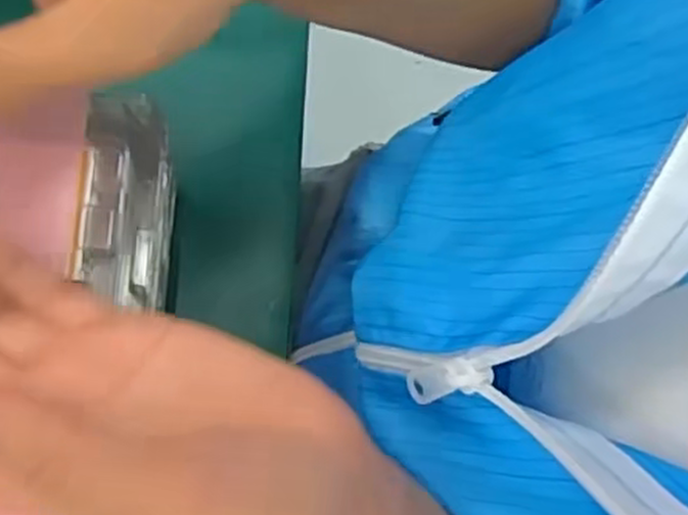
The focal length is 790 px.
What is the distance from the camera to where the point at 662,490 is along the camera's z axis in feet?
0.616

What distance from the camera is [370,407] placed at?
0.891ft

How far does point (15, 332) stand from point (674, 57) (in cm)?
18.6

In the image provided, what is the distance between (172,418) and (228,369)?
0.022 m

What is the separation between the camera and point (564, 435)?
20.5 cm

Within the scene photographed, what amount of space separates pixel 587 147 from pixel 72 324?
15.4 cm

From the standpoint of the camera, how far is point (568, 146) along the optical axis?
241 mm

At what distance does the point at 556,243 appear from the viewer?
22.5 centimetres

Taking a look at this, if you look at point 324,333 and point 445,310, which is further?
point 324,333

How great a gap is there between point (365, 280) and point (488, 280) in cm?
5.2

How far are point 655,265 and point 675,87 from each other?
61 millimetres

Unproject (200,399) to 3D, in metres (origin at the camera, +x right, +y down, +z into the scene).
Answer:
(-0.038, 0.037, 0.203)

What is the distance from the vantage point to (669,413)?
0.209 meters

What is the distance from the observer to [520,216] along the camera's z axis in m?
0.248

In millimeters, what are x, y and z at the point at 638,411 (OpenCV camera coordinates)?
(74, 40, 214)

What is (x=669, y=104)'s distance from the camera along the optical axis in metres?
0.216

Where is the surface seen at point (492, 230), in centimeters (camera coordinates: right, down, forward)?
(4.4, -0.8, 25.1)

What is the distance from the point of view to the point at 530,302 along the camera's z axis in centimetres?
21.8

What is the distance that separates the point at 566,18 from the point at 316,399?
0.632 ft
